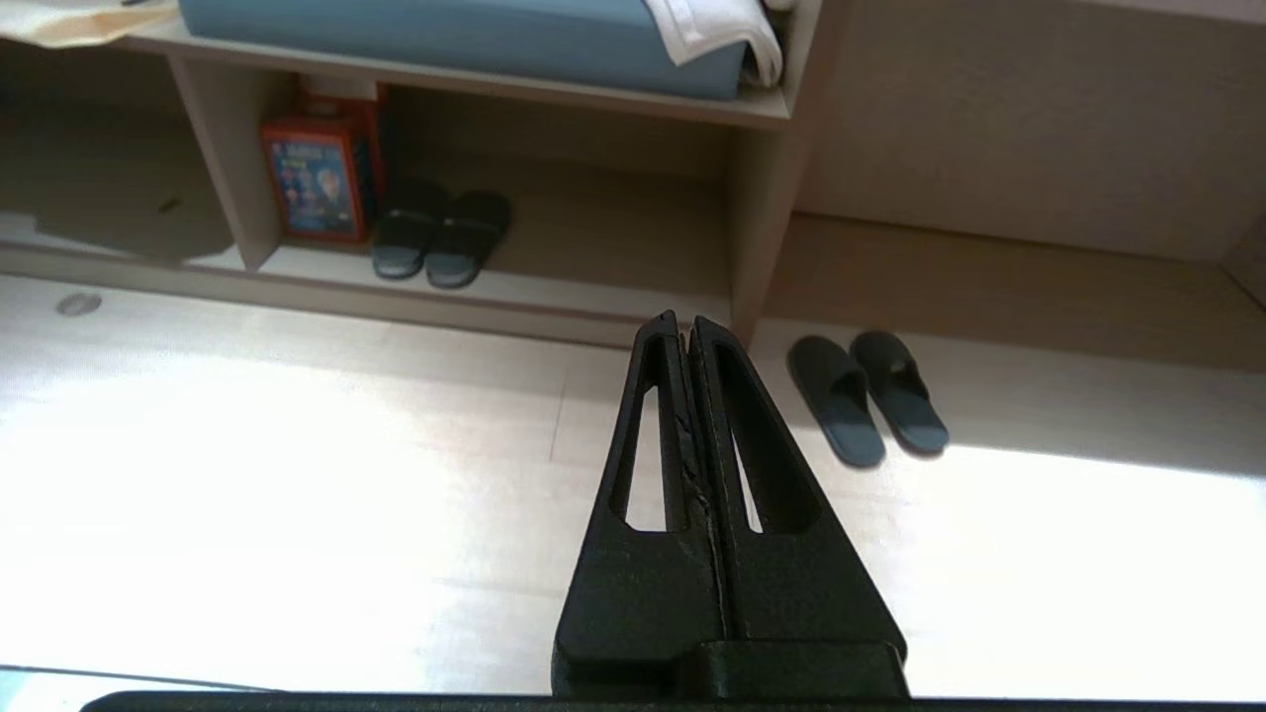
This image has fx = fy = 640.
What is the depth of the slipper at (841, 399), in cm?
103.5
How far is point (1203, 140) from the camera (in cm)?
128.3
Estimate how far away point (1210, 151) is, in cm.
129.8
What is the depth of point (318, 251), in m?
1.070
